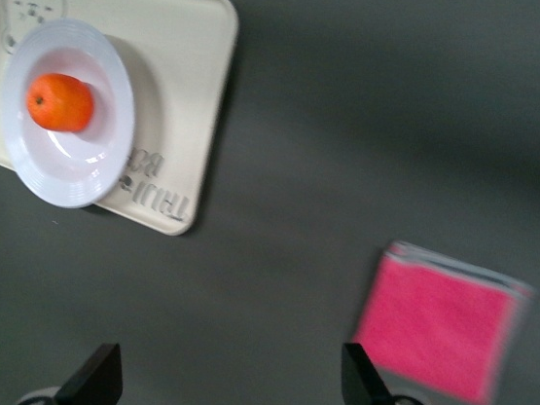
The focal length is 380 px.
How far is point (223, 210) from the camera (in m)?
0.428
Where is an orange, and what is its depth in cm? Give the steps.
Position in the image: (58, 100)
Edges: (58, 131), (62, 74)
Apparent span = √((62 − 58)² + (131 − 74)²) = 57 px
Real span ≈ 6.5 cm
Distance from the camera = focal length × real span / apparent span = 380 × 6.5 / 57 = 43.3 cm
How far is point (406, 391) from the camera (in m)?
0.378
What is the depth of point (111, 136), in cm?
46.6
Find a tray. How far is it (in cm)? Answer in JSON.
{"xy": [173, 36], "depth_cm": 42.2}
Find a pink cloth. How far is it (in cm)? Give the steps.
Position in the image: (442, 316)
Edges: (417, 382), (462, 263)
Apparent span = √((462 − 417)² + (382 − 263)²) = 127 px
Real span ≈ 12.0 cm
Distance from the camera = focal length × real span / apparent span = 380 × 12.0 / 127 = 35.9 cm
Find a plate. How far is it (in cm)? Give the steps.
Position in the image: (69, 168)
Edges: (67, 18), (67, 206)
Apparent span = 206 − 18 = 188 px
Real span ≈ 22.3 cm
Distance from the camera = focal length × real span / apparent span = 380 × 22.3 / 188 = 45.1 cm
